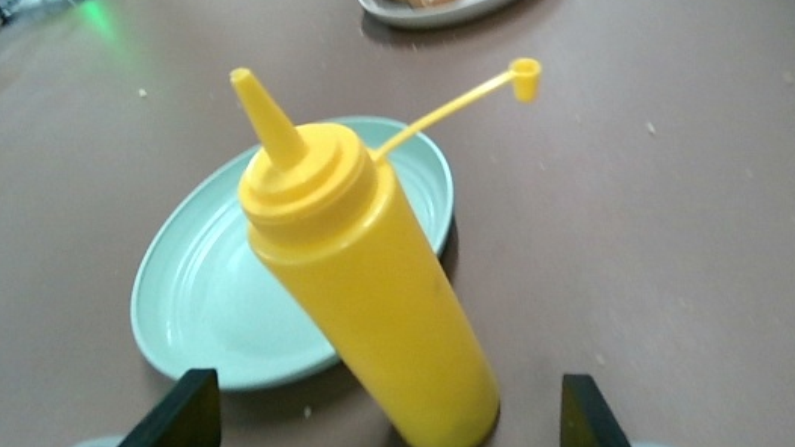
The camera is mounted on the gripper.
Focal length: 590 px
Query: how far in front of the tool tip is the pale green plate at (206, 292), along the approach
Measure in cm. A rough figure will do.
Result: In the gripper's forward direction, the gap from the tips to the pale green plate at (206, 292) measures 18 centimeters.
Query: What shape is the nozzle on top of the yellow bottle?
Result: The nozzle is a narrow cone that tapers towards its tip.
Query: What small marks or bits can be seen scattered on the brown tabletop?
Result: Small pale specks that look like crumbs are scattered on it.
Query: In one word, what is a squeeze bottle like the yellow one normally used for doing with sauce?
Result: Dispensing
